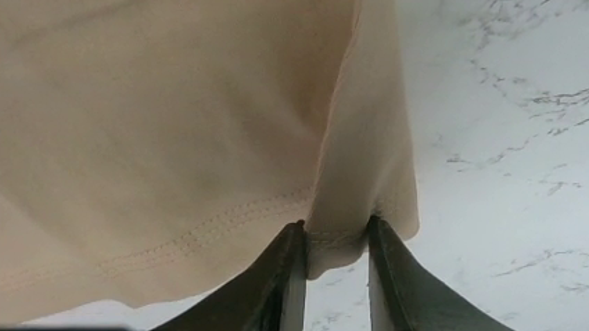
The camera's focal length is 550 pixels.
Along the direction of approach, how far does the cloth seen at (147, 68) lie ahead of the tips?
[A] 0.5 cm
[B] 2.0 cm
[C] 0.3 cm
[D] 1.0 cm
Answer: B
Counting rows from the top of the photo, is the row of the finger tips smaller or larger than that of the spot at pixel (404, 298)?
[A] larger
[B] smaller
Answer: B
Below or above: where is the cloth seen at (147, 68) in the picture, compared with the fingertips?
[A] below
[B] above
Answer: B
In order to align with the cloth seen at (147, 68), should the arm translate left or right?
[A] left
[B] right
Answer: A
